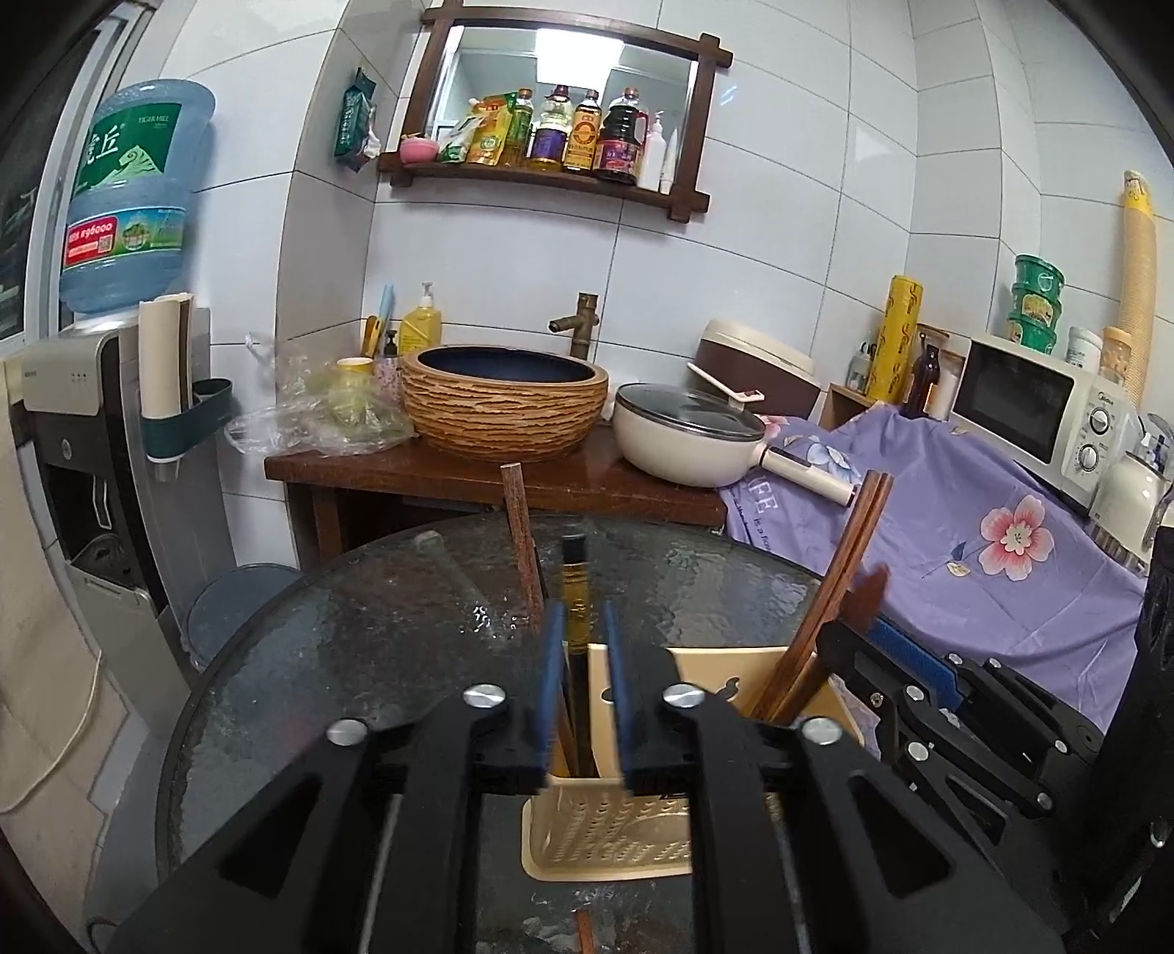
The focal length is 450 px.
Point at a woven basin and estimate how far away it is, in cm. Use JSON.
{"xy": [507, 402], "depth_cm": 66.2}
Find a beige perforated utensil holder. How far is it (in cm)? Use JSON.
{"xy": [608, 831], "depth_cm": 15.6}
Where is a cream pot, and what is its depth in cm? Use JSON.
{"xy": [690, 439], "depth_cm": 70.3}
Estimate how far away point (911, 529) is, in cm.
68.9
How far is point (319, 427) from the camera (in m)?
0.672
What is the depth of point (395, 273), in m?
0.920
